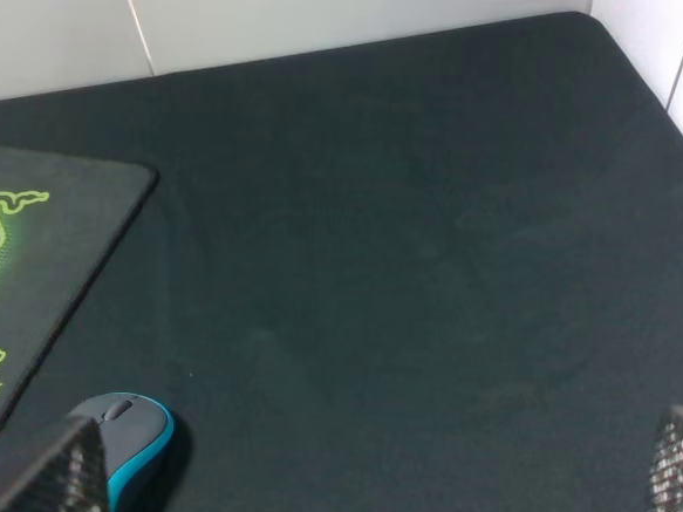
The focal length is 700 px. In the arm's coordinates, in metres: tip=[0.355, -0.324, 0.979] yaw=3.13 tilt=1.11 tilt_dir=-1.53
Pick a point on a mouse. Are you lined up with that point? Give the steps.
Mouse: at (128, 428)
Going straight down, the gripper lands: below the picture
Error right in the picture: about -0.144 m
Error up in the picture: about 0.134 m
Picture right, in the arm's axes = (cos(yaw), sin(yaw)) = (cos(3.13), sin(3.13)) = (-1.000, 0.012)
Picture up, in the arm's axes = (-sin(yaw), cos(yaw)) = (-0.012, -1.000)
Move = error right * picture right + error up * picture up = -0.144 * (-1.000, 0.012) + 0.134 * (-0.012, -1.000) = (0.142, -0.136) m
New position = tip + move = (0.355, -0.324) + (0.142, -0.136) = (0.497, -0.460) m
Length of the move = sqrt(0.142^2 + (-0.136)^2) = 0.197 m
Lined up (within 0.02 m)? 0.197 >= 0.02, so no
